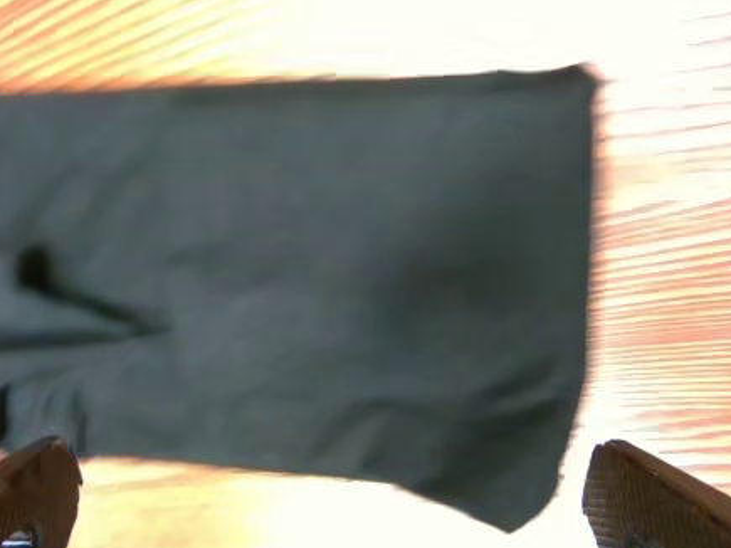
The range from the camera to the shirt near (269, 256) is 27.2 centimeters.
From the viewpoint of this photo, the point at (46, 105) is 28.4 centimeters away.
The point at (567, 451) lies at roughly 25.7 centimeters from the camera.
The depth of the point at (52, 143) is 28.8 centimeters.
Measured in 3D, the distance from the point at (567, 451) to the shirt near (269, 256) is 16.8 centimeters.
Looking through the camera, the point at (279, 397) is about 29.0 centimeters away.
